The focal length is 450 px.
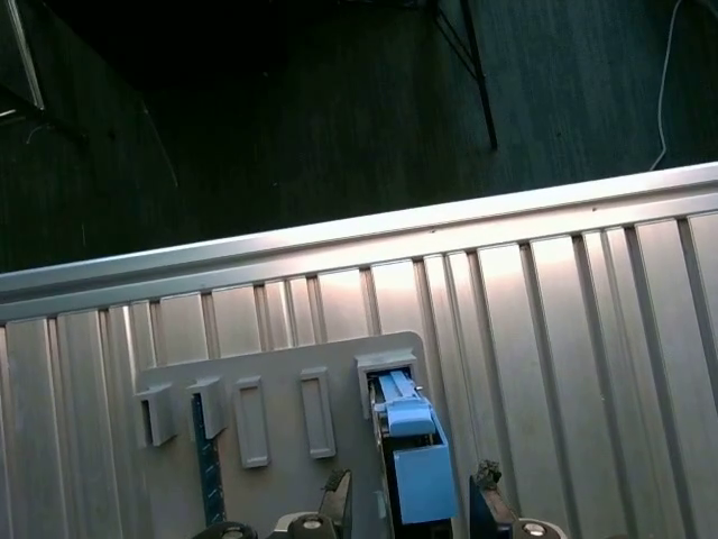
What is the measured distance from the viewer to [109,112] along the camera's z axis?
1158mm

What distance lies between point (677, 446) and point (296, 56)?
3.789 feet

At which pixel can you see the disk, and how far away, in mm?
(404, 422), 177 mm

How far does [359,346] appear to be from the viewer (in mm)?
313

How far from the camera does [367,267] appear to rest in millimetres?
327

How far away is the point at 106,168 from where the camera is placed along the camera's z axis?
1.151 m

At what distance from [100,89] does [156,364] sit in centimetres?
114.1

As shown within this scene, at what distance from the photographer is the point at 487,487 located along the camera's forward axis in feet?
0.378

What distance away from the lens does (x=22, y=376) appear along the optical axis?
32.0cm

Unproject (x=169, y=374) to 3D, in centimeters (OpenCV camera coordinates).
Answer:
(-13.3, 7.1, 31.3)

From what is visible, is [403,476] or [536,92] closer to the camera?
[403,476]

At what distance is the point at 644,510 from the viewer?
319mm

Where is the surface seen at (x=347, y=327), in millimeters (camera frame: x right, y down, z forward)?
(-8, 38, 321)

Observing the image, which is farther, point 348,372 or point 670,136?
point 670,136

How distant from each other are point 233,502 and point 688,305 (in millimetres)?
357

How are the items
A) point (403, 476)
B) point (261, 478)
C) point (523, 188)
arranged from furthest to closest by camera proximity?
1. point (523, 188)
2. point (261, 478)
3. point (403, 476)

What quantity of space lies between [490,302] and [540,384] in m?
0.070

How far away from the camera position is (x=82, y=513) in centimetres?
31.6
